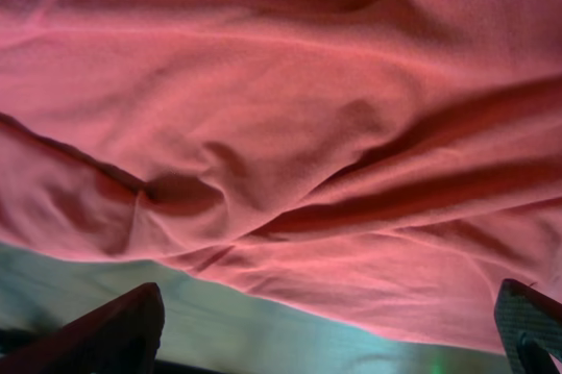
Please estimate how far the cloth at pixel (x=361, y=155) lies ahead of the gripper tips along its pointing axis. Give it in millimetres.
99 mm forward.
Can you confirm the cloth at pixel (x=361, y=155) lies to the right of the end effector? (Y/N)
Y.
